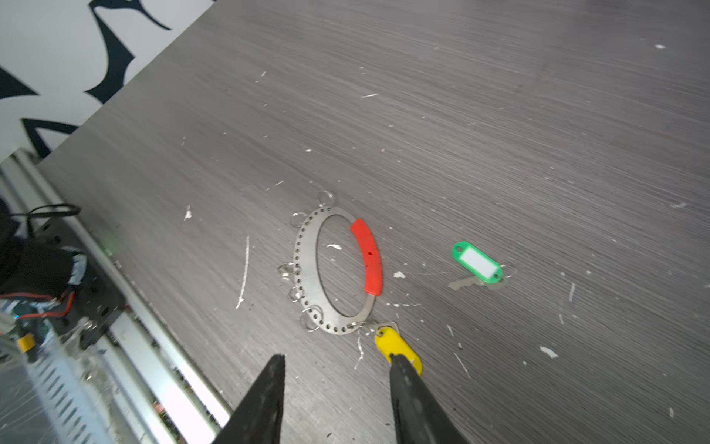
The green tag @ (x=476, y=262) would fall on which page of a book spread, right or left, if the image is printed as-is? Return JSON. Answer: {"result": "right"}
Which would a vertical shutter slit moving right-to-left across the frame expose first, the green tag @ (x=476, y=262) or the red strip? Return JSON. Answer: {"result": "the green tag"}
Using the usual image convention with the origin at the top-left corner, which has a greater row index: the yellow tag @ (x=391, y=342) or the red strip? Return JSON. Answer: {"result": "the yellow tag"}
